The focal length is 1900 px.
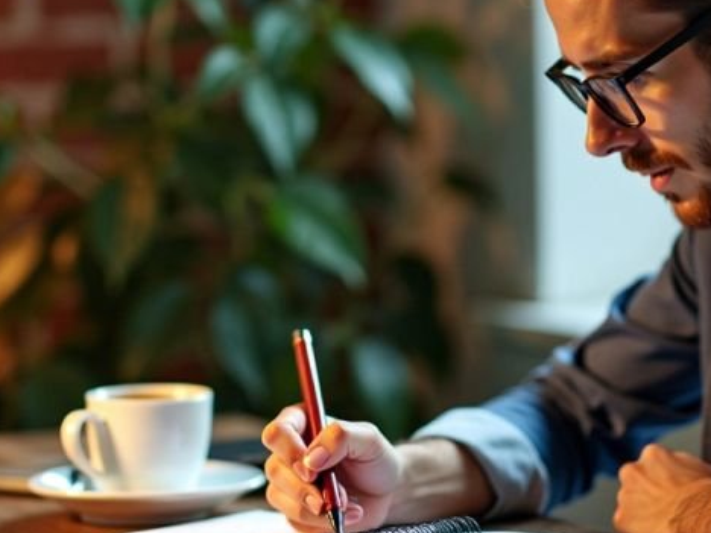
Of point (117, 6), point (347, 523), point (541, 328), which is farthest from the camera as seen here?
point (117, 6)

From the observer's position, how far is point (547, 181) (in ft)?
9.47

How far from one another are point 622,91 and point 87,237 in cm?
168

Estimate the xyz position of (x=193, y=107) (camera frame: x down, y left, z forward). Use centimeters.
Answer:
(-24, 24, 287)

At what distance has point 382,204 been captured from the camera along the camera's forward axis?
10.3ft

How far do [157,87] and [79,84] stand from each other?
0.14 m

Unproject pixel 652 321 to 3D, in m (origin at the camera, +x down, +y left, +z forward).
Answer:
(0.05, -0.27, 1.70)

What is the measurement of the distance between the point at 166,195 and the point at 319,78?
1.04 feet

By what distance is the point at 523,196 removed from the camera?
9.65ft

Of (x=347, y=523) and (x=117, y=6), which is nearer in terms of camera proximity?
(x=347, y=523)

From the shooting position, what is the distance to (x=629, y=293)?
175 cm

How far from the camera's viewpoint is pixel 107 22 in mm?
3321

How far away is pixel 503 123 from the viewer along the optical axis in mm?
2991

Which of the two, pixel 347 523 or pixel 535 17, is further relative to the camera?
pixel 535 17

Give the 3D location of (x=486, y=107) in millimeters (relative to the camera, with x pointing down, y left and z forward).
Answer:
(-256, -210, 3039)

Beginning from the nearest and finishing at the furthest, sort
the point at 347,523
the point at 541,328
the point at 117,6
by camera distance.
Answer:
1. the point at 347,523
2. the point at 541,328
3. the point at 117,6

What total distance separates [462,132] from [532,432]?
157 centimetres

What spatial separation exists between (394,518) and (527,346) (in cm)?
137

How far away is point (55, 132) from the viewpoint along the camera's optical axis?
10.4 ft

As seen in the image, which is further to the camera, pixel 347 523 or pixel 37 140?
pixel 37 140

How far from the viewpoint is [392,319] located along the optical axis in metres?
3.01

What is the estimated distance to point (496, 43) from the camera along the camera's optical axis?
3.01 meters

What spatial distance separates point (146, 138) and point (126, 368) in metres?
0.36
